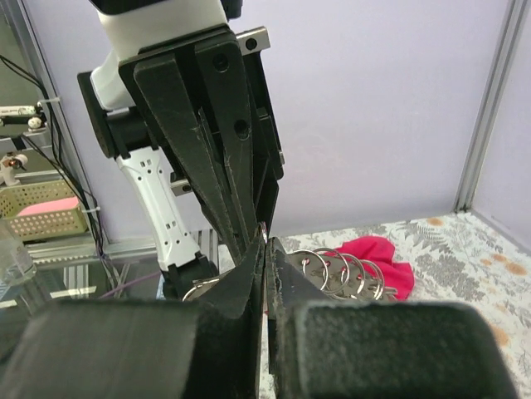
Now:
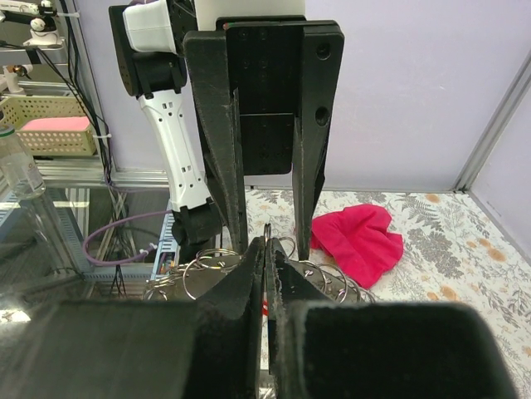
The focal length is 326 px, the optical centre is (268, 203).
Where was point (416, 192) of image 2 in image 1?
[417, 218]
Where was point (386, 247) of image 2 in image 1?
[394, 278]
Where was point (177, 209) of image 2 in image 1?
[166, 268]
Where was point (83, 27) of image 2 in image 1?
[64, 110]
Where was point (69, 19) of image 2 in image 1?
[50, 104]
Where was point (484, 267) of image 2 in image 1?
[505, 283]
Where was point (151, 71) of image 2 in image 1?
[124, 133]
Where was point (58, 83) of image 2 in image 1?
[52, 170]
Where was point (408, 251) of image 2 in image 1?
[420, 279]
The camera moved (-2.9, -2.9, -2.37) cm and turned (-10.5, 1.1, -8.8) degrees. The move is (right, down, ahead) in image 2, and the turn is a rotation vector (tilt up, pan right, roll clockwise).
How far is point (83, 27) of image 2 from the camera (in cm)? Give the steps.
Same point in image 1: (64, 110)
Lens distortion: small
With the camera's turn undone = (64, 110) rotated by (10.5, -1.1, 8.8) degrees = (61, 5)
Disparity in x = 61 - 83 = -22 px
Pixels from centre = 61 - 268 = -207 px
Depth = (focal length · move right - pixels from centre · move ahead) / disparity = (326 · (-2.9) - (-207) · (-2.37)) / (-22) = (-945.4 - 490.59) / (-22) = -1435.99 / (-22) = 65.3 cm
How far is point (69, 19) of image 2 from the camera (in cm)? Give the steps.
Same point in image 1: (50, 104)
Lens distortion: small
With the camera's turn undone = (50, 104) rotated by (10.5, -1.1, 8.8) degrees = (45, -5)
Disparity in x = 45 - 69 = -24 px
Pixels from centre = 45 - 268 = -223 px
Depth = (focal length · move right - pixels from centre · move ahead) / disparity = (326 · (-2.9) - (-223) · (-2.37)) / (-24) = (-945.4 - 528.51) / (-24) = -1473.91 / (-24) = 61.4 cm
